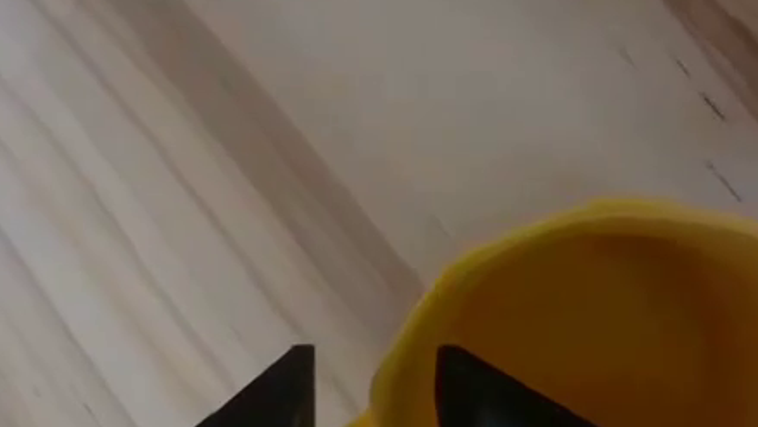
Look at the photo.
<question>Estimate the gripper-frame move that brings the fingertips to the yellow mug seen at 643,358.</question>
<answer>Right: 0.084 metres, down: 0.026 metres, forward: 0.055 metres.</answer>
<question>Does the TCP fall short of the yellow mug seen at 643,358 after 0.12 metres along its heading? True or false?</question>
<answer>False.</answer>
